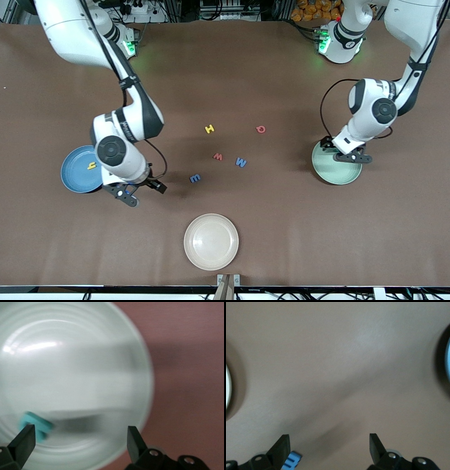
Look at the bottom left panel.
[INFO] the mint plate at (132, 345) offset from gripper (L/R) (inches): right by 2.0
